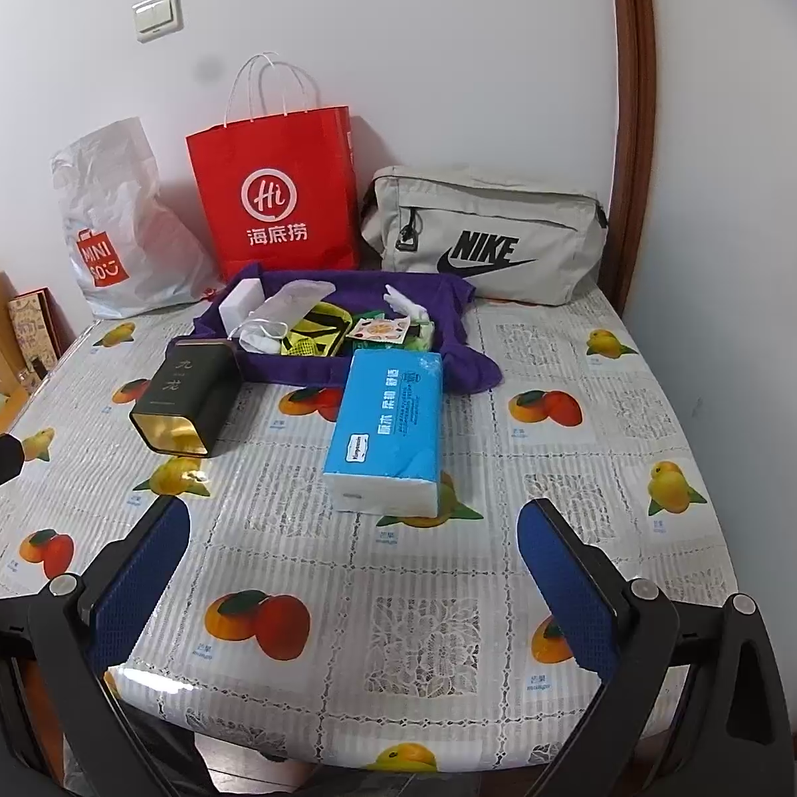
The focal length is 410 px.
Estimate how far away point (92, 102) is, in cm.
51.8
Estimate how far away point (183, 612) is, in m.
0.272
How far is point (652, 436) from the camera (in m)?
0.355
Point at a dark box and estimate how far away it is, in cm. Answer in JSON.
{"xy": [181, 414], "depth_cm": 35.7}
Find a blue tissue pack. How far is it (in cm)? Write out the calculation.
Location: (384, 456)
Endpoints: (334, 428), (439, 433)
Apparent span = √((439 − 334)² + (433 − 428)²) = 105 px
Physical span ≈ 8.6 cm
Depth = focal length × physical span ÷ apparent span = 410 × 8.6 ÷ 105 = 33.6 cm
